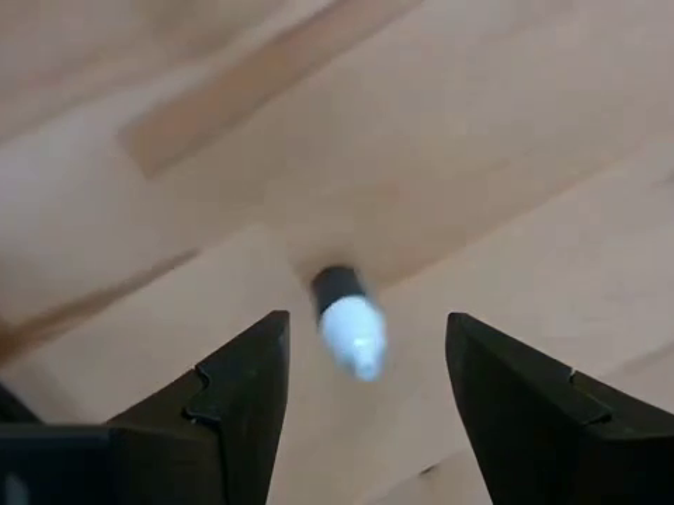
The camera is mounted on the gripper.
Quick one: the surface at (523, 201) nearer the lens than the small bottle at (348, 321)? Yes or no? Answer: no
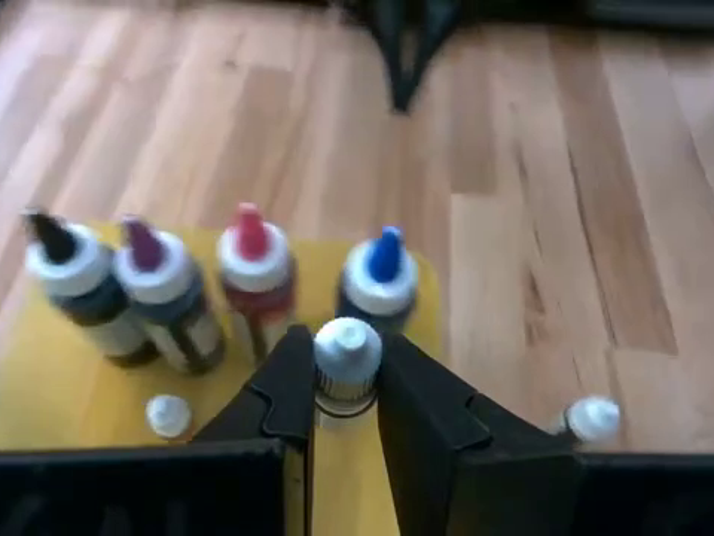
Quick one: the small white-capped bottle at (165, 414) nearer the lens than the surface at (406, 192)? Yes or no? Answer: yes
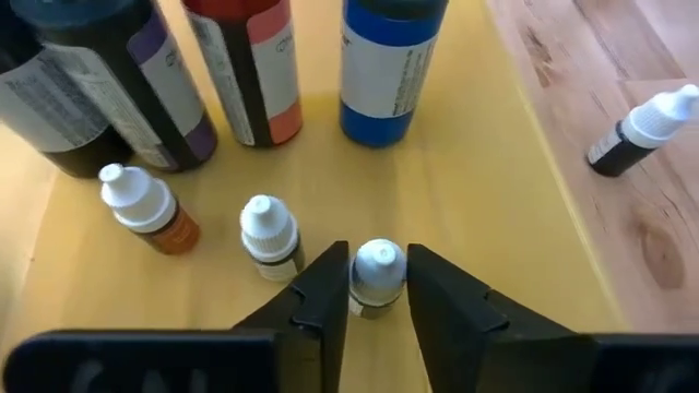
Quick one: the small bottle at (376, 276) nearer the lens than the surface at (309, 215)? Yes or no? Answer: yes
